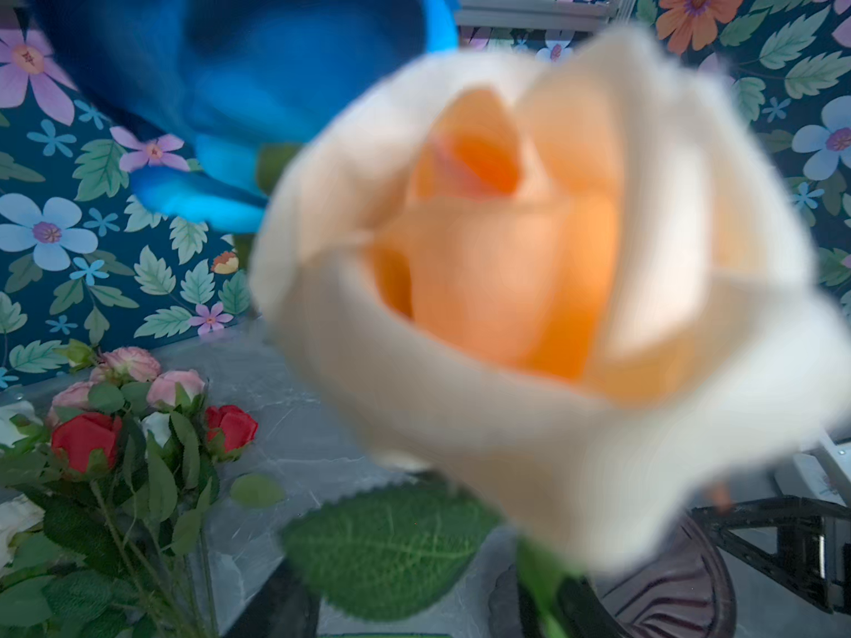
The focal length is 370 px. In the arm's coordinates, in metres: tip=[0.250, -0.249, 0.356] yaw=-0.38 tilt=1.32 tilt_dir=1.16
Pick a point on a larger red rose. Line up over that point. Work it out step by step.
Larger red rose: at (90, 432)
Where the gripper would land: below the picture
Error right in the picture ≈ -0.300 m
Error up in the picture ≈ 0.177 m
Picture right, in the arm's axes = (cos(yaw), sin(yaw)) = (cos(-0.38), sin(-0.38)) = (0.929, -0.371)
Picture up, in the arm's axes = (-sin(yaw), cos(yaw)) = (0.371, 0.929)
Move = error right * picture right + error up * picture up = -0.300 * (0.929, -0.371) + 0.177 * (0.371, 0.929) = (-0.213, 0.276) m
New position = tip + move = (0.250, -0.249) + (-0.213, 0.276) = (0.037, 0.027) m
Distance to move = sqrt((-0.213)^2 + 0.276^2) = 0.349 m
Lined up already (within 0.02 m)? 0.349 >= 0.02, so no
